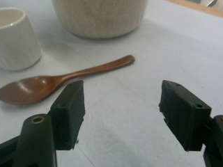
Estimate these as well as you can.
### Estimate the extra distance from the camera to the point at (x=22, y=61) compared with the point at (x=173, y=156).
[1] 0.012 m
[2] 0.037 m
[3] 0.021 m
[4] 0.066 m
[4] 0.066 m

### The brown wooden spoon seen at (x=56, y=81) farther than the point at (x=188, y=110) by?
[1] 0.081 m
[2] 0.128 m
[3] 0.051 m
[2] 0.128 m

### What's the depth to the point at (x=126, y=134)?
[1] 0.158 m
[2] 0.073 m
[1] 0.158 m

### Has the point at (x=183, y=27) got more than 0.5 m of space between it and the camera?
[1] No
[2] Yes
[1] No

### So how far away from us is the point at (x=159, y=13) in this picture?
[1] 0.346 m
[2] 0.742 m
[1] 0.346 m

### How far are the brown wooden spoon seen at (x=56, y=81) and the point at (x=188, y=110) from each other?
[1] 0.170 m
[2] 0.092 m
[1] 0.170 m

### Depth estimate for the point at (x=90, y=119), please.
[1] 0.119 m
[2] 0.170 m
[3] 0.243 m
[2] 0.170 m

